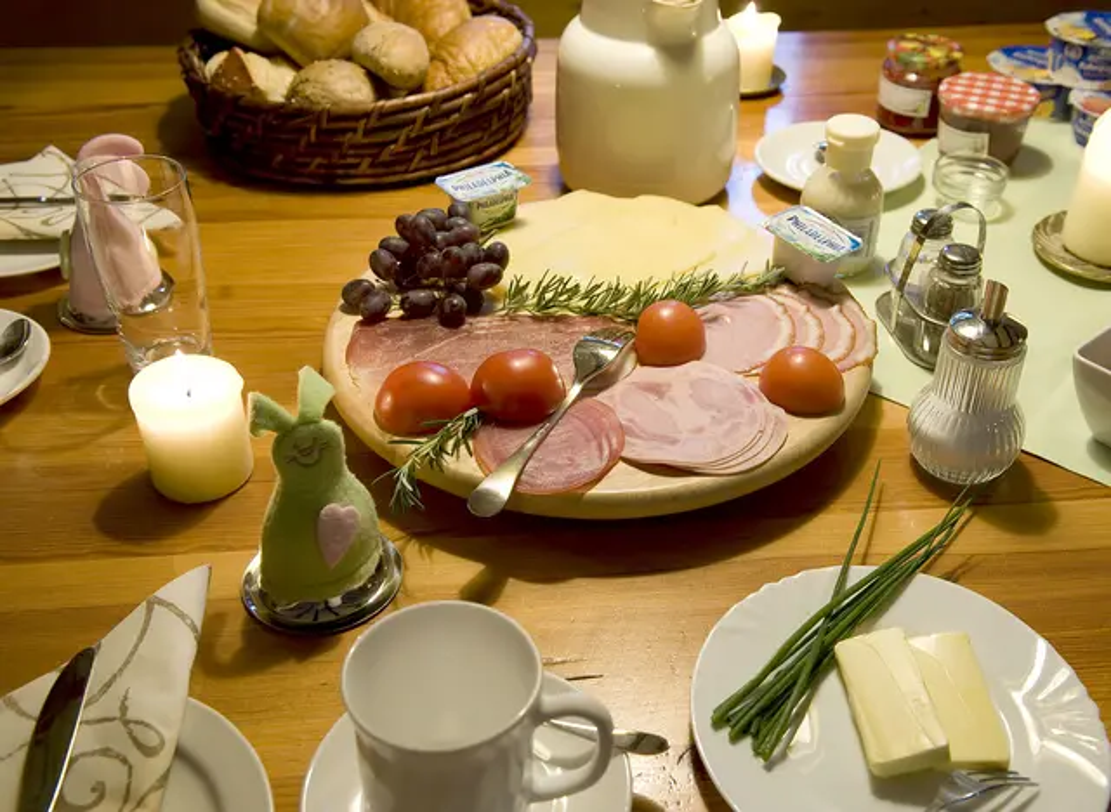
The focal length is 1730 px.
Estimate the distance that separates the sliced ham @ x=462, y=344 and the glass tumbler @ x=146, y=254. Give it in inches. 8 inches
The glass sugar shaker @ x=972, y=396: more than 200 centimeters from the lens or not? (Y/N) N
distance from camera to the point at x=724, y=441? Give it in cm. 99 centimeters
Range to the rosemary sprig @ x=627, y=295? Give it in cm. 113 centimeters
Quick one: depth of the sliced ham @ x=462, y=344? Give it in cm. 109 centimeters
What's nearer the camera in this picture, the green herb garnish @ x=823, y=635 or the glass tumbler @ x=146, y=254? the green herb garnish
